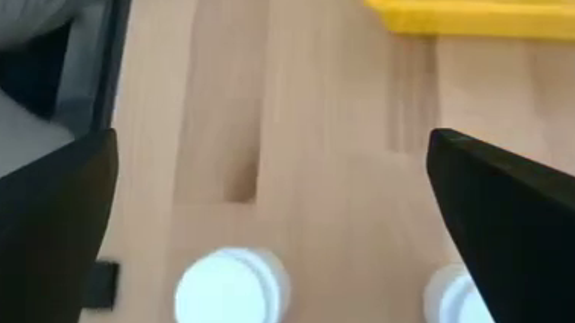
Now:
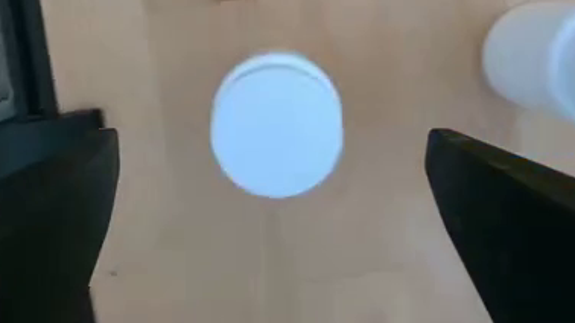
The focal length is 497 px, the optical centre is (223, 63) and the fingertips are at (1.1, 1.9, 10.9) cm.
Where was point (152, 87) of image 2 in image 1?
[160, 255]
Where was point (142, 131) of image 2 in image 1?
[145, 288]
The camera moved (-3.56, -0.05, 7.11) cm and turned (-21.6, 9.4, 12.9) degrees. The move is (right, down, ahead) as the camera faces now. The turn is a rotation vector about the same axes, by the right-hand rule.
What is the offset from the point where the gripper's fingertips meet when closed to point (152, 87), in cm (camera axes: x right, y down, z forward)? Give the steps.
Match in image 1: (160, 255)
Lens distortion: small
Without the rotation = (160, 255) rotated by (21.6, -9.4, -12.9) degrees = (105, 80)
Shift in x = 105 - 152 = -47 px
Pixels from centre = 105 - 223 = -118 px
Depth = (focal length * move right - pixels from centre * move ahead) / shift = (497 * (-3.56) - (-118) * 7.11) / (-47) = (-1769.32 - (-838.98)) / (-47) = -930.34 / (-47) = 19.8 cm
Right of the camera = (x - centre x) * depth / focal length = (152 - 223) * 19.8 / 497 = -2.8 cm
Down from the camera = (y - centre y) * depth / focal length = (87 - 63) * 19.8 / 497 = 1.0 cm
From the fingertips = (right, down, depth) - fingertips = (-2.8, 1.0, 19.8) - (1.1, 1.9, 10.9) = (-3.9, -0.9, 8.9) cm
Is that point where the fingertips would close? no
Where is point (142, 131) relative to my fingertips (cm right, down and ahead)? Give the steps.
Match in image 1: (145, 288)
Lens distortion: small
Without the rotation = (145, 288) rotated by (21.6, -9.4, -12.9) degrees = (99, 111)
Shift in x = 99 - 142 = -43 px
Pixels from centre = 99 - 223 = -124 px
Depth = (focal length * move right - pixels from centre * move ahead) / shift = (497 * (-3.56) - (-124) * 7.11) / (-43) = (-1769.32 - (-881.64)) / (-43) = -887.68 / (-43) = 20.6 cm
Right of the camera = (x - centre x) * depth / focal length = (142 - 223) * 20.6 / 497 = -3.4 cm
Down from the camera = (y - centre y) * depth / focal length = (131 - 63) * 20.6 / 497 = 2.8 cm
From the fingertips = (right, down, depth) - fingertips = (-3.4, 2.8, 20.6) - (1.1, 1.9, 10.9) = (-4.5, 0.9, 9.7) cm
Is that point where the fingertips would close? no
